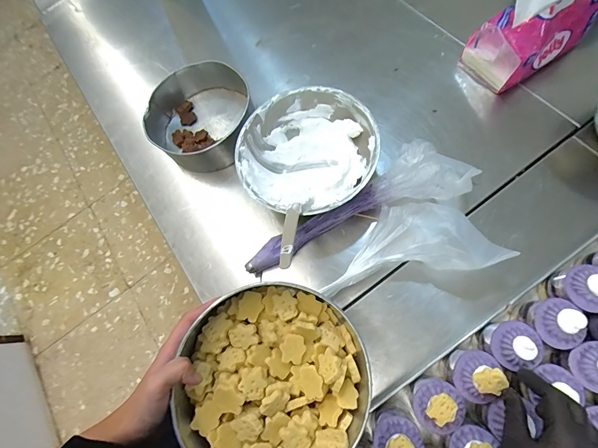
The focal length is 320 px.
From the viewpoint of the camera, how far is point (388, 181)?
50.7 cm

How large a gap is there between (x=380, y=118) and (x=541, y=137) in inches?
10.52

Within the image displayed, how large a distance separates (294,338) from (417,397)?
17.5 cm

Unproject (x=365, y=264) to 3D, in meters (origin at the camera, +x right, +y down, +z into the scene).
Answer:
(0.100, 0.062, 0.486)

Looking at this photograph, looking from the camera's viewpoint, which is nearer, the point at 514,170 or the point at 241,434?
the point at 241,434

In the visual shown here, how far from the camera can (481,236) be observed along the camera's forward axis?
1.450ft

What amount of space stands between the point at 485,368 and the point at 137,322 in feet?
4.277

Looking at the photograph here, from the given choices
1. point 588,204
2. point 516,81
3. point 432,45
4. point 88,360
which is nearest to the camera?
point 588,204

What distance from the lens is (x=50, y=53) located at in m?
2.134

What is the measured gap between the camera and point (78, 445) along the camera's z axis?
0.255 m

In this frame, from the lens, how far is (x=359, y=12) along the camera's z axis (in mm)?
694

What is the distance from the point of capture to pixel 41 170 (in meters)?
1.625

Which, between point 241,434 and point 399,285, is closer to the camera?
point 241,434

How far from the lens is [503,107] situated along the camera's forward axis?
58.0cm

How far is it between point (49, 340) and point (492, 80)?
1.724 m

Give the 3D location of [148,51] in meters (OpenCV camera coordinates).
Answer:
(-0.375, -0.431, 0.803)

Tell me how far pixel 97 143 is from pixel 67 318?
858mm

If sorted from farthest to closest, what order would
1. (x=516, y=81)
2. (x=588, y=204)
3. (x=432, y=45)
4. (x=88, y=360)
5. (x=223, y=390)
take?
1. (x=88, y=360)
2. (x=432, y=45)
3. (x=516, y=81)
4. (x=588, y=204)
5. (x=223, y=390)

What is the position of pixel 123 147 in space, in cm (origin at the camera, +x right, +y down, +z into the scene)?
(-37.6, -16.4, 68.7)

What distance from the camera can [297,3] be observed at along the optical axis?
2.418 feet

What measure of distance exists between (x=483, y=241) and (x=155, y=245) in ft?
4.315

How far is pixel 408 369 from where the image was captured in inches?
18.39

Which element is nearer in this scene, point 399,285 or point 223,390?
point 223,390
